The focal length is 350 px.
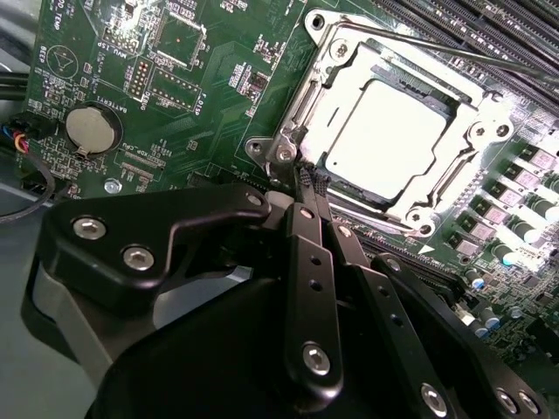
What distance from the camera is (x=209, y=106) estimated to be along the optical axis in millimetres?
146

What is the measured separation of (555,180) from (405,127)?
0.084m

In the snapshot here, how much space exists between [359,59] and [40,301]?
0.127 meters

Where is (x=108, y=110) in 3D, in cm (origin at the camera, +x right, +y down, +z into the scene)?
(-7.1, -4.1, 14.5)

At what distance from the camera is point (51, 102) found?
0.475 feet

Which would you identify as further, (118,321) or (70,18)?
(70,18)

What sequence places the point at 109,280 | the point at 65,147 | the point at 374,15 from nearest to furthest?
the point at 109,280
the point at 374,15
the point at 65,147

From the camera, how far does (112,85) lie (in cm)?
14.2

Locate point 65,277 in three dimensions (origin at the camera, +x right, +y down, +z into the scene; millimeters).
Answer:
(-43, 14, 69)

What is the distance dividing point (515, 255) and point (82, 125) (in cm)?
21.2

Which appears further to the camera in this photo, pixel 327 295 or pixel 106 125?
pixel 106 125

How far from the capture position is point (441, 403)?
6.6 centimetres

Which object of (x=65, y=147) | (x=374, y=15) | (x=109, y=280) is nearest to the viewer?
(x=109, y=280)

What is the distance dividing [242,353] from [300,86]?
0.106 m

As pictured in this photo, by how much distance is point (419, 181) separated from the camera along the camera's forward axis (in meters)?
0.155

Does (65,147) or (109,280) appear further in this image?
(65,147)

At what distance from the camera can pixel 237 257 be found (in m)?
0.112

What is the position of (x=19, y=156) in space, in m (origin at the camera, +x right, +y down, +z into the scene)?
(-0.118, -0.023, 0.156)

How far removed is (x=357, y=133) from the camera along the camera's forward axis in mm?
144

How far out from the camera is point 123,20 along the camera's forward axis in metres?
0.132

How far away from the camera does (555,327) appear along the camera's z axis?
0.203 m

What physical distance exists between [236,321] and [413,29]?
0.412 feet

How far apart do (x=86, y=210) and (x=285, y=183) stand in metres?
0.096
